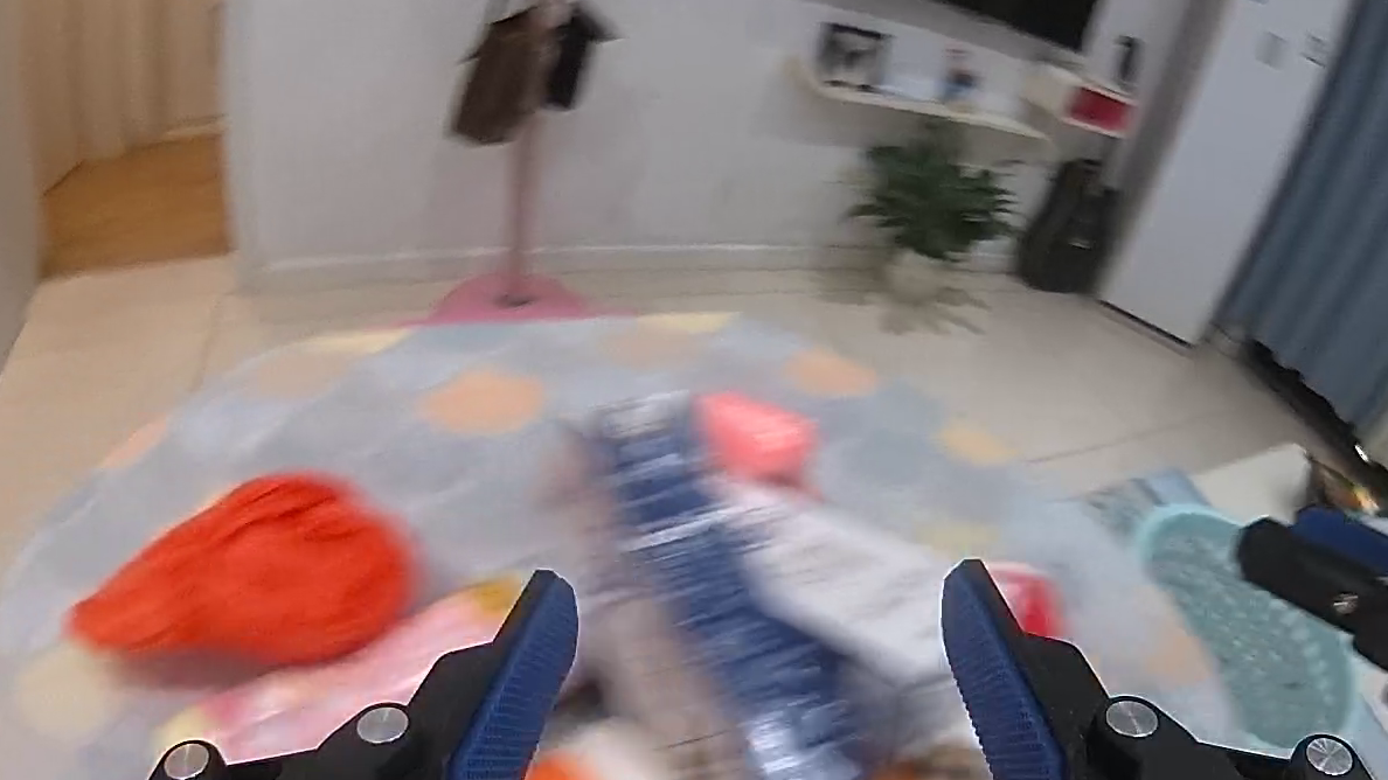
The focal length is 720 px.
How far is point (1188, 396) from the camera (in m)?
2.221
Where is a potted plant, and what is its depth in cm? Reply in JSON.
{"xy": [936, 204], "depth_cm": 192.7}
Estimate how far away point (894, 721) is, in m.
0.178
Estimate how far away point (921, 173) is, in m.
1.936
